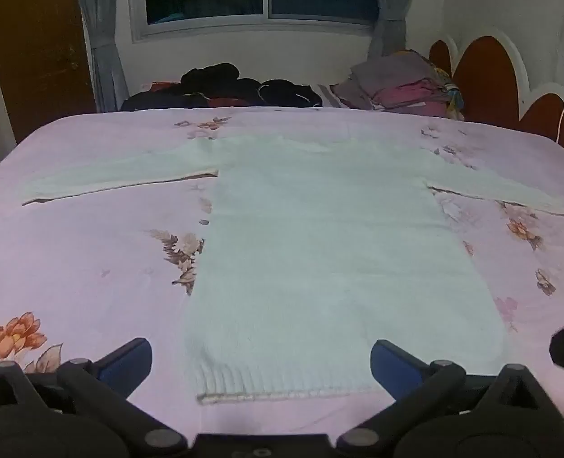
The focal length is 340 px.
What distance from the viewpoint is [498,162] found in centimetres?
71.6

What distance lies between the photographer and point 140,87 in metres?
2.013

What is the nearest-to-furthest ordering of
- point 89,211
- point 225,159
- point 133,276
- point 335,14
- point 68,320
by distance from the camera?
point 68,320 < point 133,276 < point 89,211 < point 225,159 < point 335,14

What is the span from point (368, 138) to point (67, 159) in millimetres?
673

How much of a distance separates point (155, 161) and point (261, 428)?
0.522 meters

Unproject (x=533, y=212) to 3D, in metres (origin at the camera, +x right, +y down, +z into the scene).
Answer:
(0.521, -0.048, 0.552)

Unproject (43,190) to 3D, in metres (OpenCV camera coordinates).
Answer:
(-0.443, -0.084, 0.514)

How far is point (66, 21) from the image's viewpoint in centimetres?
162.5

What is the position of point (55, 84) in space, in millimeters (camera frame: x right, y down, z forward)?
(-1607, -1109, 1876)

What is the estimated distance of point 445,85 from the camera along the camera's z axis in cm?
157.5

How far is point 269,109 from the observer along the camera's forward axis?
87.1 cm

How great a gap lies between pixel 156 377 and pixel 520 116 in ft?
5.661

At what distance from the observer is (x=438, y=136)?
796 millimetres

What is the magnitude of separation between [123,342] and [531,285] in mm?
540

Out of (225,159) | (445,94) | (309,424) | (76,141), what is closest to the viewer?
(309,424)

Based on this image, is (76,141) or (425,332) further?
(76,141)

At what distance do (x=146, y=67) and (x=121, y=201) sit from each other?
6.301ft

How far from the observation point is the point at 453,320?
0.343m

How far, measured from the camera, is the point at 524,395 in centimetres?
6.9

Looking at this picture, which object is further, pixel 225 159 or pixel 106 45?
pixel 106 45

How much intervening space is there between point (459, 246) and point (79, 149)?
777 millimetres

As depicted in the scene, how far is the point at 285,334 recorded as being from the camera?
323mm
